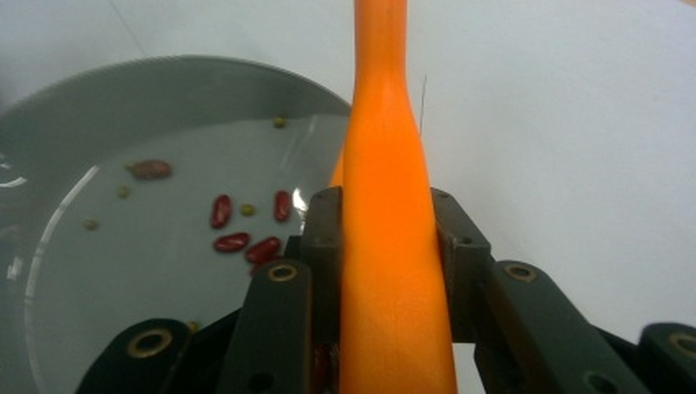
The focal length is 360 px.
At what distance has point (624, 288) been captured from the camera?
140 millimetres

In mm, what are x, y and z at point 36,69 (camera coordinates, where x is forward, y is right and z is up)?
(219, -192, 78)

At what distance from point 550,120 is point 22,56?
1.045 feet

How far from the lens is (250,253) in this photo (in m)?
0.15

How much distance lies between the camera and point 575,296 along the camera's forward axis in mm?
139

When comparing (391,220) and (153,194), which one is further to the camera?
(153,194)

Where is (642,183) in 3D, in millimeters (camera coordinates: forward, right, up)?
(163, 136, 6)

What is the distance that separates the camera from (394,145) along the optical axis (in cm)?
10.1

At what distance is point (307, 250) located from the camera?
7.7 cm

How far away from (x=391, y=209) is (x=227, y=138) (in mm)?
126

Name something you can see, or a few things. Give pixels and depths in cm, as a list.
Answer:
- orange brush handle (386, 238): 8.3 cm

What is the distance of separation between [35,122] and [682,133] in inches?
11.91

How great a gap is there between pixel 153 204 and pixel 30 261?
0.06 metres

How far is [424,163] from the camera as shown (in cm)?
10.4

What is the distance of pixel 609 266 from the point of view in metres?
0.14

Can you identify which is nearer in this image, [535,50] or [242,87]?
[242,87]

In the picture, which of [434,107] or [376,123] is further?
[434,107]

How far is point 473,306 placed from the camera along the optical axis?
78 mm
